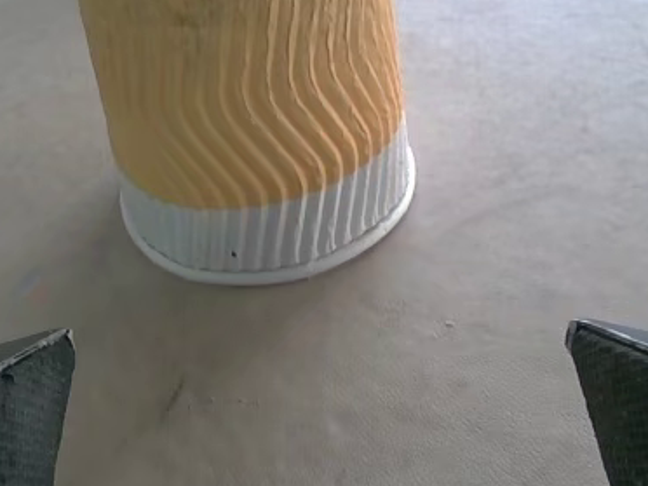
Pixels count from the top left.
- the spot at <51, 124> or the spot at <321, 253> in front: the spot at <321, 253>
- deeper of the spot at <507, 237> and the spot at <629, 11>: the spot at <629, 11>
- the spot at <126, 455> camera distance: 4.5 inches
- the spot at <286, 345> → the spot at <128, 256> length: 1.7 inches
- measured distance the spot at <629, 11> to the spot at <507, 237>: 4.1 inches
- estimated depth of the spot at <286, 345>: 5.3 inches
